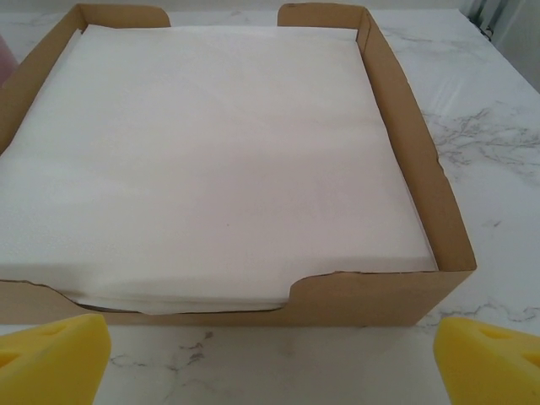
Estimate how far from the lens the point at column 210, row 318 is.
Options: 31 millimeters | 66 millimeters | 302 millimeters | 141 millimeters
141 millimeters
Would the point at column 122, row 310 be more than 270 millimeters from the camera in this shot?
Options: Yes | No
No
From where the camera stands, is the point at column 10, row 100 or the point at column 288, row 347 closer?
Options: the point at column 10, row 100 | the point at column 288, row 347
the point at column 288, row 347
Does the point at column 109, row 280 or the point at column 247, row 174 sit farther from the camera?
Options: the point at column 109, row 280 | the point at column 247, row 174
the point at column 247, row 174
